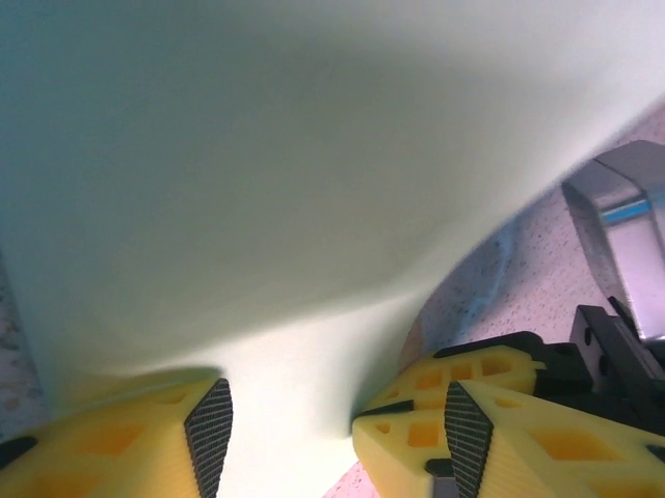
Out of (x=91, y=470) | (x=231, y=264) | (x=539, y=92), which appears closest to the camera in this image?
(x=91, y=470)

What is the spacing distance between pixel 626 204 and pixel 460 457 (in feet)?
0.21

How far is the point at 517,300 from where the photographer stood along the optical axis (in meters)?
0.20

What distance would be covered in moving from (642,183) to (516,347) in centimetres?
7.3

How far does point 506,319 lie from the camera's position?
20.4cm

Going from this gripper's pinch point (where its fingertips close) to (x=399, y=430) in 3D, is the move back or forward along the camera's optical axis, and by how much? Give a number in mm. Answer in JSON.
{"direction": "forward", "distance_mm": 34}

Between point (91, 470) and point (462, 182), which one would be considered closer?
point (91, 470)

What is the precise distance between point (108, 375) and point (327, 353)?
0.196 feet

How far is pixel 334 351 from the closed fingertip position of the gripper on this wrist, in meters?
0.03

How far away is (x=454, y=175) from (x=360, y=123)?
0.04m

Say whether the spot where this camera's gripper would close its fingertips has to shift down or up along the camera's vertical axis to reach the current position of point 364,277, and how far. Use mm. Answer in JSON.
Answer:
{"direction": "up", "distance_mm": 26}

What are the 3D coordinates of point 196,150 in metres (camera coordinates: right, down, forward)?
(-0.023, -0.017, 0.069)

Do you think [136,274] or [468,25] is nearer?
[136,274]

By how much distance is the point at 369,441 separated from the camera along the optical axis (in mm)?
131

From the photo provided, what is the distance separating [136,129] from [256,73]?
2.3 cm

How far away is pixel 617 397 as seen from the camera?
0.357 feet

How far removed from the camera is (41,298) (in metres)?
0.06

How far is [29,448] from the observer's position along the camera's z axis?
60 millimetres

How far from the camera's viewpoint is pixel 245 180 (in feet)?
0.26

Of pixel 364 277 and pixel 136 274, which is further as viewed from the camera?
pixel 364 277

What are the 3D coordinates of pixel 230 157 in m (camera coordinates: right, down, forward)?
(-0.019, -0.017, 0.074)

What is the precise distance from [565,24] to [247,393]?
0.15m

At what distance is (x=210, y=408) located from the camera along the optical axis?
0.274ft

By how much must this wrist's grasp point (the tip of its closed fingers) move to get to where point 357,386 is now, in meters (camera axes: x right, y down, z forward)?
(0.007, 0.013, 0.044)

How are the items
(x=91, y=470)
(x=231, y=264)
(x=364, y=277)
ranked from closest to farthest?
(x=91, y=470), (x=231, y=264), (x=364, y=277)

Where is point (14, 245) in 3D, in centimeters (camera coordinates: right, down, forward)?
(-4.7, 0.0, 5.9)

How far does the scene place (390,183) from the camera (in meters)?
0.11
